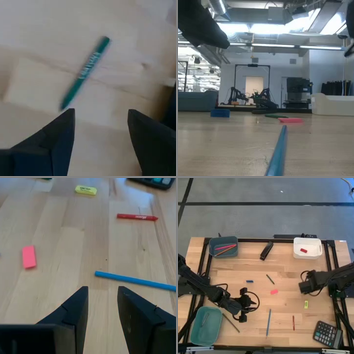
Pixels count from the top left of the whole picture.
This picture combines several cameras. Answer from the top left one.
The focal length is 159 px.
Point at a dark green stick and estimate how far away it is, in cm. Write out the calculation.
Location: (85, 73)
Edges: (60, 109), (108, 37)
Apparent size = sqrt((108 - 60)^2 + (109 - 37)^2) = 87 px
Real size: about 9.0 cm
Distance from the camera = focal length * real size / apparent size = 159 * 9.0 / 87 = 16.4 cm
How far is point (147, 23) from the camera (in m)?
0.175
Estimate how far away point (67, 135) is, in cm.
8.0
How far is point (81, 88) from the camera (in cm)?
16.7
